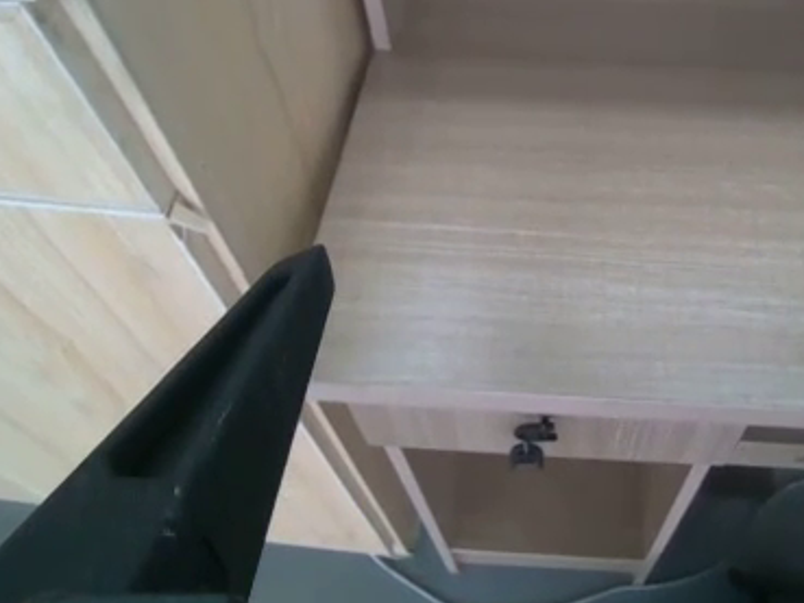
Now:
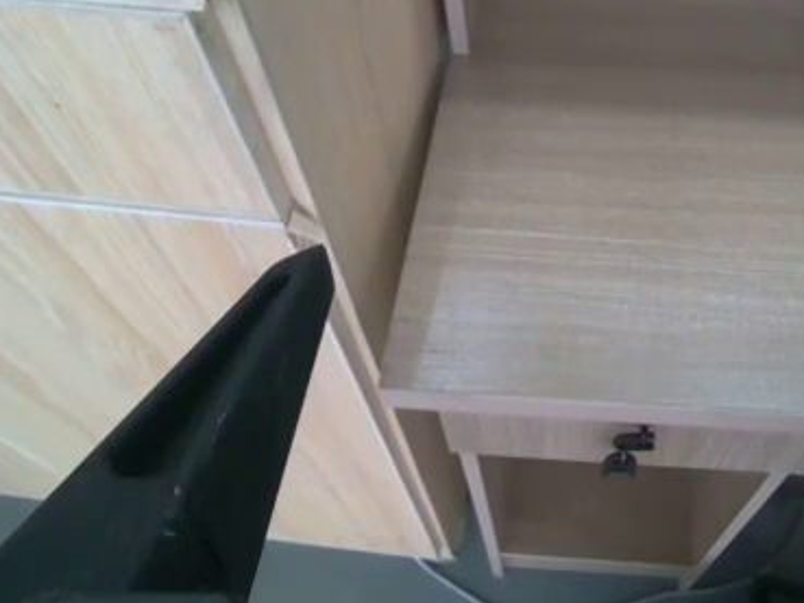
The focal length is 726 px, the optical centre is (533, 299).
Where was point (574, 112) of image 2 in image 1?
[492, 106]
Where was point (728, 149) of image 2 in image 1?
[643, 142]
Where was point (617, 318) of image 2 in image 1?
[518, 309]
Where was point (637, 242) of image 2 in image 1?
[544, 234]
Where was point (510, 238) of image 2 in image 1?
[418, 231]
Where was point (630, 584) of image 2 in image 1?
[585, 579]
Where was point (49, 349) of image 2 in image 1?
out of view
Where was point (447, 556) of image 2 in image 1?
[401, 552]
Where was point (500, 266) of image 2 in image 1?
[405, 258]
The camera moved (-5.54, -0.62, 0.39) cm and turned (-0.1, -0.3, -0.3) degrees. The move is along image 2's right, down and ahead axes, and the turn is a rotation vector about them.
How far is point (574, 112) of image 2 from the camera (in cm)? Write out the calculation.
Same point in image 1: (492, 106)
Lens distortion: small
Corrected for the turn = (492, 106) rotated by (0.1, 0.3, 0.3) degrees = (497, 104)
Disparity in x = 497 - 574 = -77 px
Pixels from centre = 497 - 533 = -36 px
Depth = (focal length * move right - pixels from centre * move ahead) / disparity = (726 * (-5.54) - (-36) * 0.39) / (-77) = (-4022.04 - (-14.04)) / (-77) = -4008 / (-77) = 52.1 cm
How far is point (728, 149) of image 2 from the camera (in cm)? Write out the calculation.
Same point in image 1: (643, 142)
Lens distortion: small
Corrected for the turn = (643, 142) rotated by (0.1, 0.3, 0.3) degrees = (648, 141)
Disparity in x = 648 - 728 = -80 px
Pixels from centre = 648 - 533 = 115 px
Depth = (focal length * move right - pixels from centre * move ahead) / disparity = (726 * (-5.54) - 115 * 0.39) / (-80) = (-4022.04 - 44.85) / (-80) = -4066.89 / (-80) = 50.8 cm
